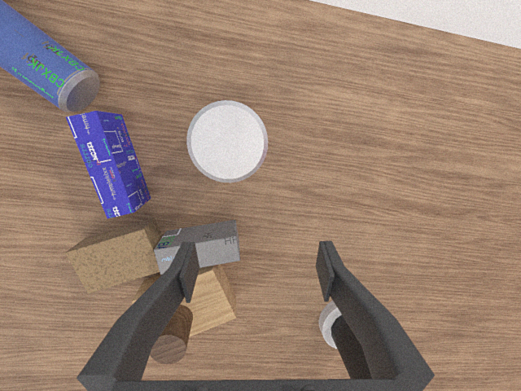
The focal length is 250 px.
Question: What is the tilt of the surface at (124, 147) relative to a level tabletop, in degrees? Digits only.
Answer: 90

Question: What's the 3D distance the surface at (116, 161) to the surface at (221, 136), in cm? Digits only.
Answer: 13.1

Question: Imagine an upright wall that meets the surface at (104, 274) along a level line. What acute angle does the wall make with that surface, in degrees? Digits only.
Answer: 90

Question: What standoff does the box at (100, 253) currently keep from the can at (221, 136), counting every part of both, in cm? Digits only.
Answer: 11.2

